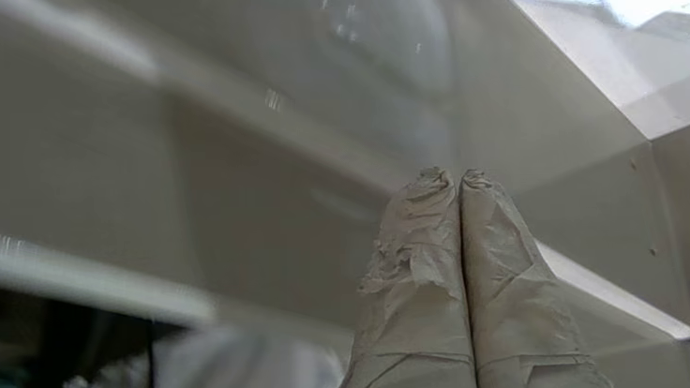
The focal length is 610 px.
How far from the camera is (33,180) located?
0.14 metres

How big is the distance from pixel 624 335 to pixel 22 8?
0.33 metres

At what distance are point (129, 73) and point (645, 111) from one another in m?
0.36

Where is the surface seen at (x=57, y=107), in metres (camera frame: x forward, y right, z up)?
(0.145, -0.065, 0.019)

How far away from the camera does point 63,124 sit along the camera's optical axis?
0.14m

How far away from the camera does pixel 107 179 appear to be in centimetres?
14.9

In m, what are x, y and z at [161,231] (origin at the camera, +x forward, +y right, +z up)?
(0.154, -0.045, -0.010)

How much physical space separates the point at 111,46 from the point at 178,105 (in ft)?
0.07

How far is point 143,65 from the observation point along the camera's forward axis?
0.17m

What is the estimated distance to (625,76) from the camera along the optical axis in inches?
15.05

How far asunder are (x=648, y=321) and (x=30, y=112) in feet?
1.13

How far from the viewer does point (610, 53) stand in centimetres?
36.6

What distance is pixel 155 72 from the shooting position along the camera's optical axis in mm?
167

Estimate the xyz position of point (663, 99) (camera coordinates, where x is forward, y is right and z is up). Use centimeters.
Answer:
(39.9, 21.9, 6.5)

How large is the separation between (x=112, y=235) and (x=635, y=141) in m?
0.38

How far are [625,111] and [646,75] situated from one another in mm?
35

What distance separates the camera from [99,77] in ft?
0.51

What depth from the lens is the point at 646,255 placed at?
359mm
